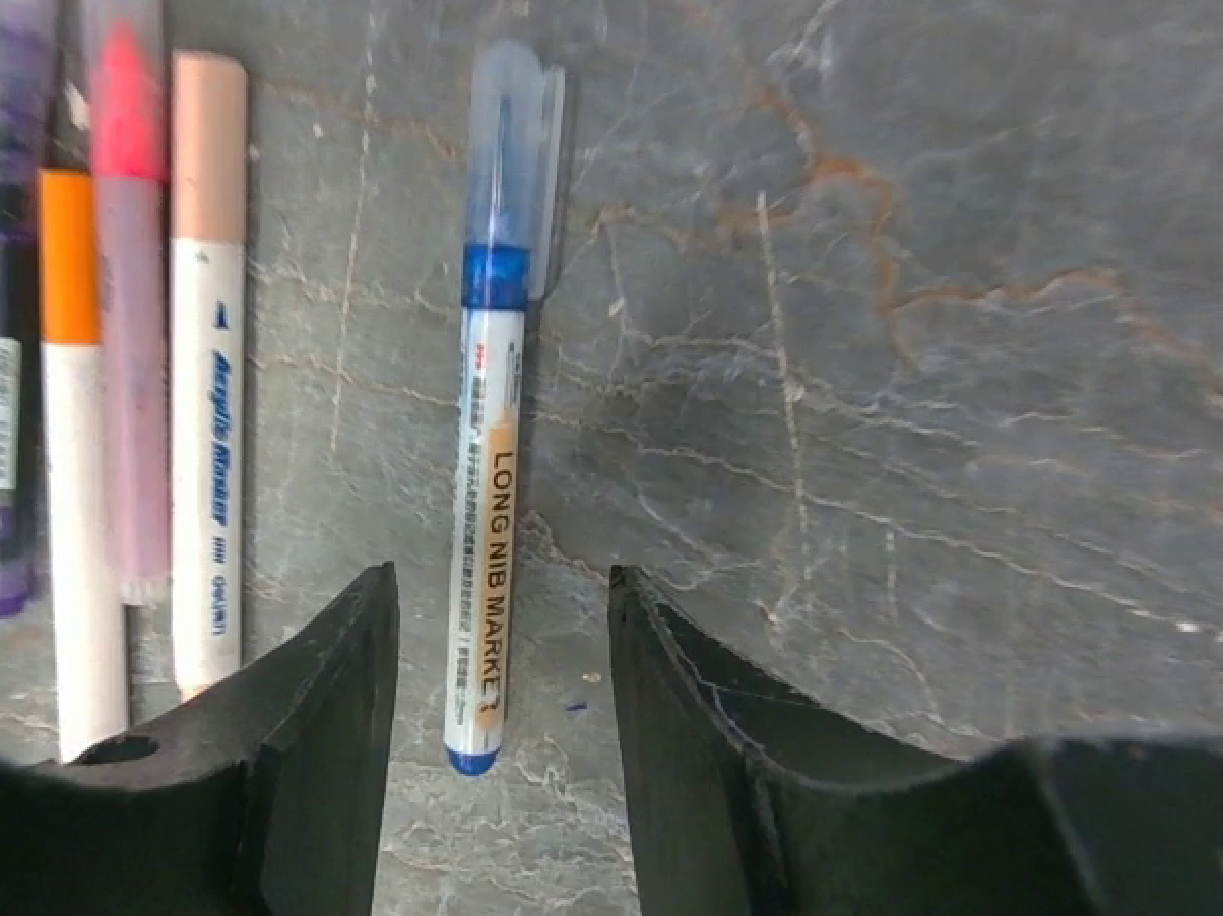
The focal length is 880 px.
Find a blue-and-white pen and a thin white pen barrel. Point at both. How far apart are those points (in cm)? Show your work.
Blue-and-white pen: at (515, 86), depth: about 15.2 cm
Thin white pen barrel: at (484, 520), depth: about 16.1 cm
Gap in the image plane: about 7.6 cm
Depth gap = 16.1 - 15.2 = 0.9 cm
Total distance = sqrt(gap in the image plane^2 + depth gap^2) = sqrt(7.6^2 + 0.9^2) = 7.7 cm
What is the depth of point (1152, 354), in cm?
15.5
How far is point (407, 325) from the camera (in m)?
0.164
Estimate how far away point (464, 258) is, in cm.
15.5
